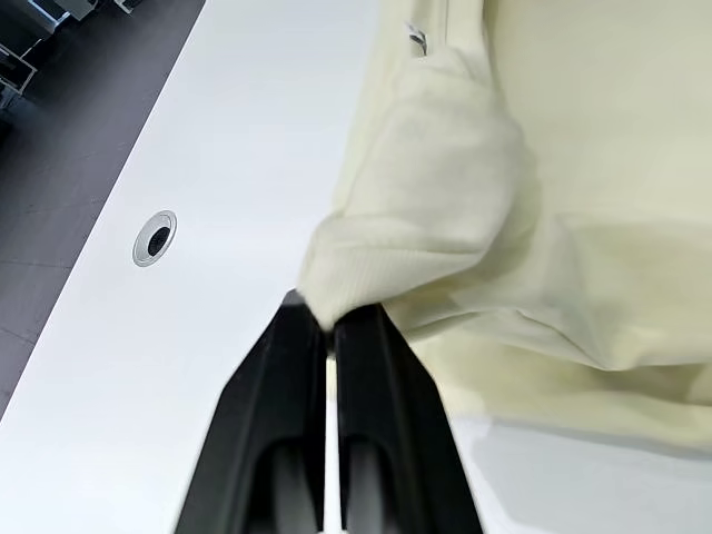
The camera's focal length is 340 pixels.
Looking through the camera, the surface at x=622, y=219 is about 5.3 in away.
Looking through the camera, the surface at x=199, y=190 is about 14.2 in away.
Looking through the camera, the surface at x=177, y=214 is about 14.3 in away.
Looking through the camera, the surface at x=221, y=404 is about 2.4 in away.
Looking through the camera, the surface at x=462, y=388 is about 5.7 in away.
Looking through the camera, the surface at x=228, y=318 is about 10.1 in away.
